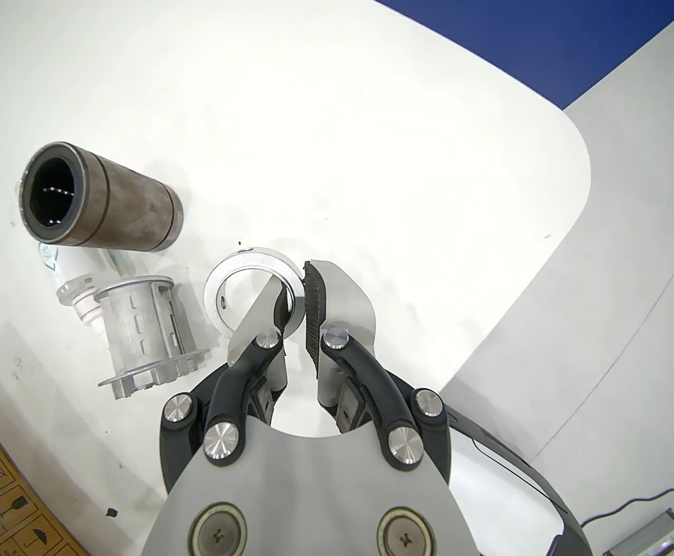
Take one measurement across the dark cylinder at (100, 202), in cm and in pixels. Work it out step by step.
Physical size ≈ 4.8 cm
Opposite edges: (97, 248), (104, 158)
Size in the image = √((104 − 97)² + (248 − 158)²) = 90 px
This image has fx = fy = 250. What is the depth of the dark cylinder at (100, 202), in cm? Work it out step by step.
Depth = focal length × physical size / size in the image = 250 × 4.8 / 90 = 13.3 cm
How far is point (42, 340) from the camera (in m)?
0.207
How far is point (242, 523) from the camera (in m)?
0.047
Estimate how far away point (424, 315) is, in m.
0.153
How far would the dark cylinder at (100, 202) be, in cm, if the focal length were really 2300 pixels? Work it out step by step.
Depth = focal length × physical size / size in the image = 2300 × 4.8 / 90 = 122.7 cm
